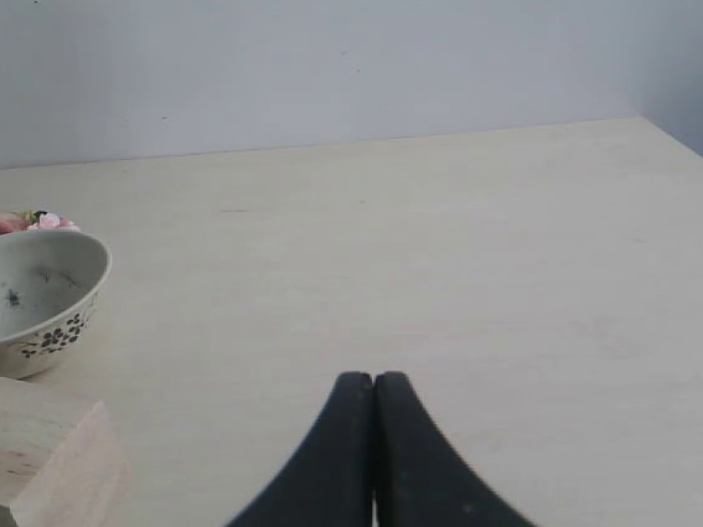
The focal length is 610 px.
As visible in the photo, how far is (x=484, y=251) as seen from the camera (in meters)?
0.482

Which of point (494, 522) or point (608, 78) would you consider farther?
point (608, 78)

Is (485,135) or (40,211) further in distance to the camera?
(485,135)

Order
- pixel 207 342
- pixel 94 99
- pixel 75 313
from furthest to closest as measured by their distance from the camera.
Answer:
pixel 94 99 → pixel 207 342 → pixel 75 313

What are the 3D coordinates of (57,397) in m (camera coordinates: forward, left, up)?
(0.288, 0.134, -0.061)

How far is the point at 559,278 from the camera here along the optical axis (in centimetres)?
44.6

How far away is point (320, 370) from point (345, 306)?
66mm

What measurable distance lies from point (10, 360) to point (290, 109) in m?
0.409

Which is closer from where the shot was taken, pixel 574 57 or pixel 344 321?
pixel 344 321

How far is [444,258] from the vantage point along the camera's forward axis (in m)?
0.477

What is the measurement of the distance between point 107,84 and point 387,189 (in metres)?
0.319

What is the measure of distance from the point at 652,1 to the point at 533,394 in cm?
49.4

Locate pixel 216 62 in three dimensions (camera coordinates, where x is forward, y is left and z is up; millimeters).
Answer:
(641, 141, 210)

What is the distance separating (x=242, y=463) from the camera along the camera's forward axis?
0.325 meters

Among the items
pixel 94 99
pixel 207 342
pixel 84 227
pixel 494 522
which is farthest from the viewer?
pixel 94 99

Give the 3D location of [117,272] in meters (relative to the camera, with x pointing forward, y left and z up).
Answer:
(0.491, 0.185, -0.007)

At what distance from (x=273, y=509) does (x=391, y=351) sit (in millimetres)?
320

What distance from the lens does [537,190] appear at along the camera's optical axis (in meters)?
0.565

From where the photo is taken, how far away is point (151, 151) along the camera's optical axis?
69.5cm

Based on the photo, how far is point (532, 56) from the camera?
2.150 ft

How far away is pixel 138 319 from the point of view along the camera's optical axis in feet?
1.425

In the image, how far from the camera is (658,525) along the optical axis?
284 mm

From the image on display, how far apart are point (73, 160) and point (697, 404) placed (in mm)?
646
